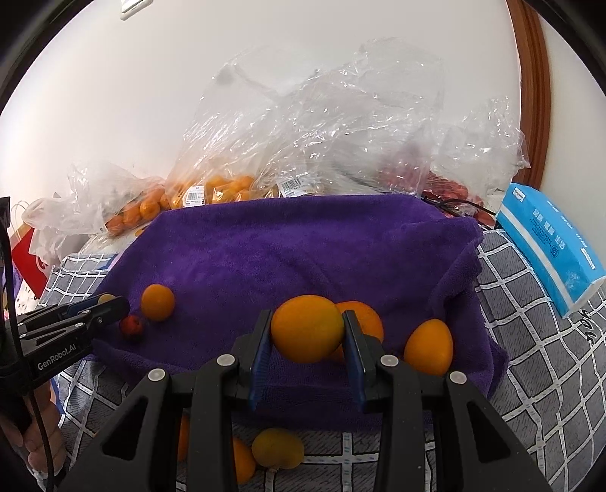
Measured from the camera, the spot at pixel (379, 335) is 13 cm away.
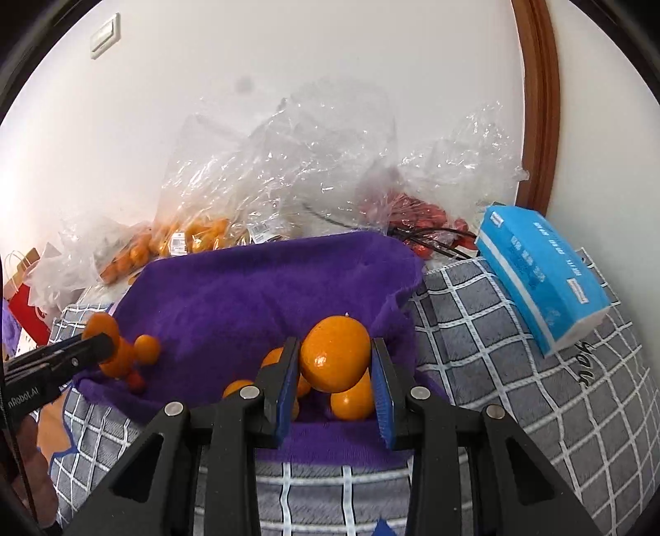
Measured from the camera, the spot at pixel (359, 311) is 22 cm away.
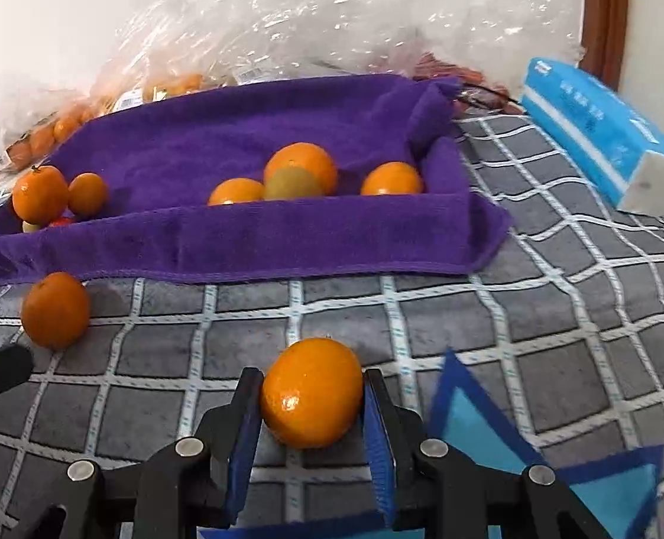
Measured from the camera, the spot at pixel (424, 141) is 20 cm away.
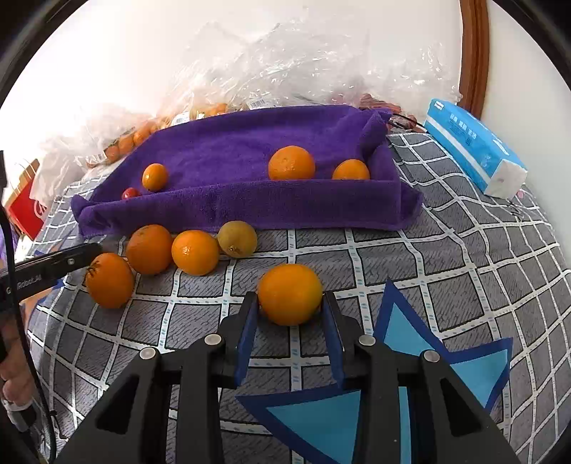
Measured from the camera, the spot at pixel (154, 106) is 38 cm away.
